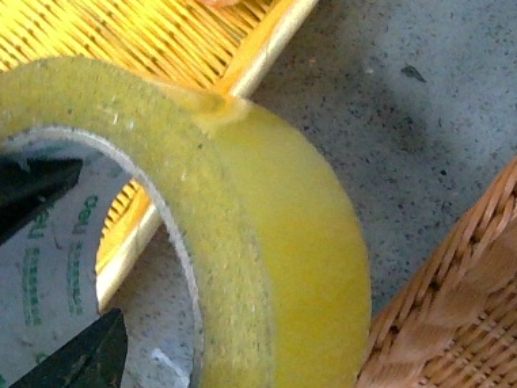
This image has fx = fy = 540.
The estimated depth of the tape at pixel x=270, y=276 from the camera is 3.7 inches.
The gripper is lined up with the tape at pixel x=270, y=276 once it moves 0.5 inches left and 0.4 inches up.
